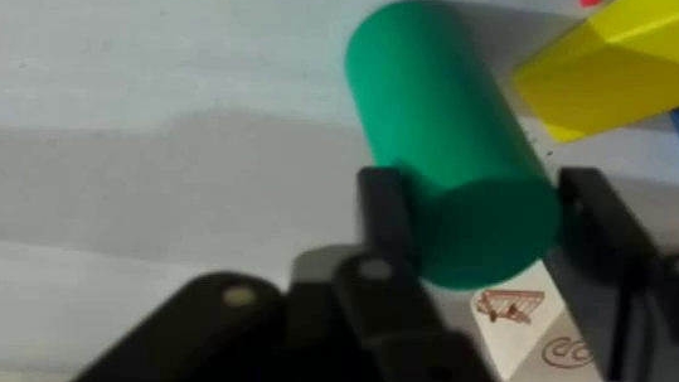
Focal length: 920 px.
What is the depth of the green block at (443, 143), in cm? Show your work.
Real size ~ 2.5 cm
Edges: (390, 167), (512, 113)
Size in pixels = sqrt((512 - 390)**2 + (167 - 113)**2) = 133 px
Depth = focal length * real size / size in pixels = 920 * 2.5 / 133 = 17.3 cm
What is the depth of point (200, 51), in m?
0.199
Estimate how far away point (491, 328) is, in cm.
25.1
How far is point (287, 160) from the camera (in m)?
0.221
